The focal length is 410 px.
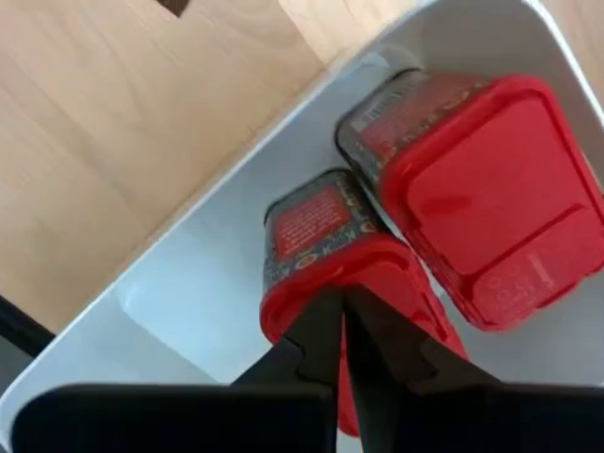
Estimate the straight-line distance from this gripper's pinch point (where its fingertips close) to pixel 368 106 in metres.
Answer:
0.086

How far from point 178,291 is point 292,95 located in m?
0.108

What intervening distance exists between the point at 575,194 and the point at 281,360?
0.290 ft

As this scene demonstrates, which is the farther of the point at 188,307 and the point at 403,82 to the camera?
the point at 188,307

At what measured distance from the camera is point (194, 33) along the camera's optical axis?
15.8 cm

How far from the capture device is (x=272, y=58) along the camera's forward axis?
164mm

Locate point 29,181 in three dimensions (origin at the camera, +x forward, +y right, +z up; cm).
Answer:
(17.6, -11.9, 1.9)

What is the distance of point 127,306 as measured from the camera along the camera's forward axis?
0.662 ft

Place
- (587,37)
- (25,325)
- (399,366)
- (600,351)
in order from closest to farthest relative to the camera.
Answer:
(399,366) → (600,351) → (587,37) → (25,325)

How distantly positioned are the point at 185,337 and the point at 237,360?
3.0 cm

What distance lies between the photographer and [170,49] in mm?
160

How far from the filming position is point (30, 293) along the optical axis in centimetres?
19.6

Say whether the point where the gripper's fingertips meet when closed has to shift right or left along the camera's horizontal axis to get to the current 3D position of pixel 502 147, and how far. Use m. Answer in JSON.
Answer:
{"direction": "right", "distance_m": 0.038}

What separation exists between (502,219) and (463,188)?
0.014m

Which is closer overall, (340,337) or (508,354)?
(340,337)

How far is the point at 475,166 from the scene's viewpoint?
0.100 metres

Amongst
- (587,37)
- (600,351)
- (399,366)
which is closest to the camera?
(399,366)

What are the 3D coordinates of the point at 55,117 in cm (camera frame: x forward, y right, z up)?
(16.7, -10.1, 4.5)

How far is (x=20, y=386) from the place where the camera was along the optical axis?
0.435ft

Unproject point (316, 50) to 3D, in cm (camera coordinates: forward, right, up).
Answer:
(16.3, 0.6, 7.1)

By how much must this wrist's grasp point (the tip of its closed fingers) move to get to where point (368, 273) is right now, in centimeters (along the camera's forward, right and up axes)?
(0.1, 0.7, 0.6)

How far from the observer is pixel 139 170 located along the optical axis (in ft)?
0.581

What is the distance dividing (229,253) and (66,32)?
0.365ft

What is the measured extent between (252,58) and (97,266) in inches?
4.72

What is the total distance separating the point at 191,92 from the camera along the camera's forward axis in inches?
6.55

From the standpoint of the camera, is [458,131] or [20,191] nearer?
[458,131]

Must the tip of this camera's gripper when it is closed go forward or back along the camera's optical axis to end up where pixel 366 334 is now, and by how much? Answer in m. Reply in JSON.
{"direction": "back", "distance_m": 0.032}
